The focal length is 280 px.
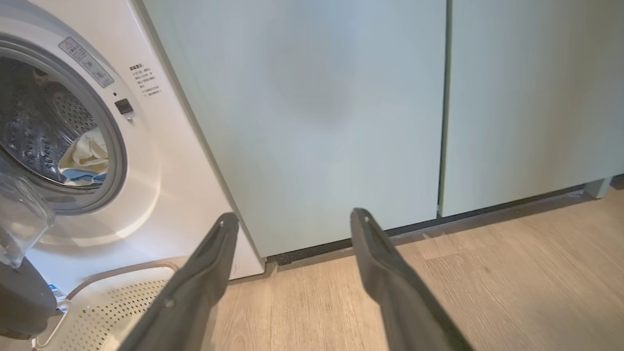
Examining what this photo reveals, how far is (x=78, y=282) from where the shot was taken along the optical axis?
1.984 feet

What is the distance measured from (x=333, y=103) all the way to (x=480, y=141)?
0.298 m

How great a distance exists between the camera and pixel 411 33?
0.410m

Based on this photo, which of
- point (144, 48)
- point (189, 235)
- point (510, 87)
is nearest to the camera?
point (144, 48)

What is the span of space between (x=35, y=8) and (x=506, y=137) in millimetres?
778

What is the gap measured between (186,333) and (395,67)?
0.453 metres

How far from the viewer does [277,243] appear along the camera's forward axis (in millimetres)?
600

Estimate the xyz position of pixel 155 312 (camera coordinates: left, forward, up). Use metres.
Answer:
(0.036, 0.059, -0.032)

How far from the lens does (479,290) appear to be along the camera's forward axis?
1.804ft

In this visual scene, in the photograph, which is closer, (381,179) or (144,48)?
(144,48)

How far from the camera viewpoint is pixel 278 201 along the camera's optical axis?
1.769ft

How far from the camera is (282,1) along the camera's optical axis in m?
0.364

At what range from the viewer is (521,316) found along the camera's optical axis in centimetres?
49.2

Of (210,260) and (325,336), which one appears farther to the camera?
(325,336)

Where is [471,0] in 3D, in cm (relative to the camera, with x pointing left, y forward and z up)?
(-22.8, 39.7, 24.9)

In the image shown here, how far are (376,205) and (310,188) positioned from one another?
0.492 ft

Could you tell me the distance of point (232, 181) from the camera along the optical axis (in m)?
0.500

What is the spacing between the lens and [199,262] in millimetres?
73

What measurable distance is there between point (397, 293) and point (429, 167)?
516 mm

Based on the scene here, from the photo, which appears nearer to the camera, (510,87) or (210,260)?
(210,260)

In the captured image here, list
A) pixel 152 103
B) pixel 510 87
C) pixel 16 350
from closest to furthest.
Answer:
pixel 152 103, pixel 510 87, pixel 16 350

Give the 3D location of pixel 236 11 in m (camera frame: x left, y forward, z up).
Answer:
(0.102, 0.362, 0.221)

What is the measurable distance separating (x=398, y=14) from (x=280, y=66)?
18.3 cm
